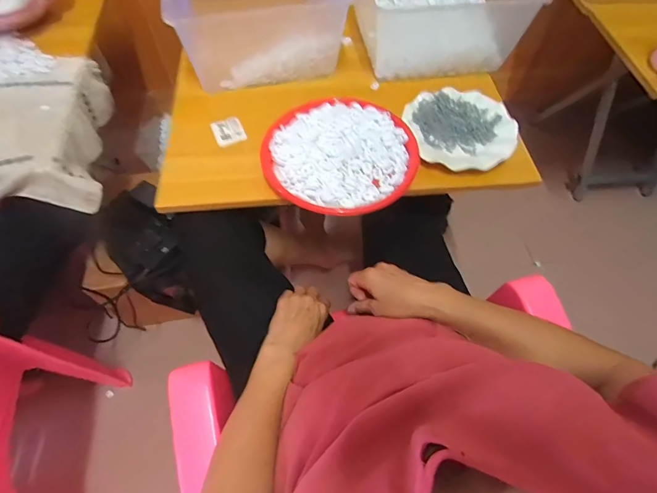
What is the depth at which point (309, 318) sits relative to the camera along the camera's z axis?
0.501m

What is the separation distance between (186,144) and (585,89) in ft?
3.389

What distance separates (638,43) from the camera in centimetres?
72.3

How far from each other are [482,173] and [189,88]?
0.517 m

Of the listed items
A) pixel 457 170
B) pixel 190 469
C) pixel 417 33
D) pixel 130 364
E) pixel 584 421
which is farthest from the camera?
pixel 130 364

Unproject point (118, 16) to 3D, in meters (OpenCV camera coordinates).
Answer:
(-0.546, -0.596, 0.987)

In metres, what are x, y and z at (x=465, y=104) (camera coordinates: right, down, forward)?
(0.231, -0.238, 0.638)

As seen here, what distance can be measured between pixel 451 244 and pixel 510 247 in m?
0.154

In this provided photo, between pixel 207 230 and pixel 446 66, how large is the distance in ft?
1.695

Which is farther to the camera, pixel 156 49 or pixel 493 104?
pixel 156 49

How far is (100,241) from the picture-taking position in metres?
0.776

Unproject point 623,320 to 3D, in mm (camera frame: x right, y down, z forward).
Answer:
(871, 218, 1122)

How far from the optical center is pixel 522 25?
611mm

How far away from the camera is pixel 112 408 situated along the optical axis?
866 mm

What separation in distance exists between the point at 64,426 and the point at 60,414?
0.034m

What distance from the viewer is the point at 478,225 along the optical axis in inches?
41.17

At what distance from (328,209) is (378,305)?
0.147 meters

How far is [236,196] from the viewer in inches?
23.18

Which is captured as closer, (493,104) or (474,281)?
(493,104)

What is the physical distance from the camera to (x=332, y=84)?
0.684m

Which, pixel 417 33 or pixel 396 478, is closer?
pixel 396 478

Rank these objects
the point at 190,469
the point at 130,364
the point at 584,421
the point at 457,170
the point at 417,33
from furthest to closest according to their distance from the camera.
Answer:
the point at 130,364, the point at 417,33, the point at 457,170, the point at 190,469, the point at 584,421

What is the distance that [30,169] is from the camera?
0.584 m
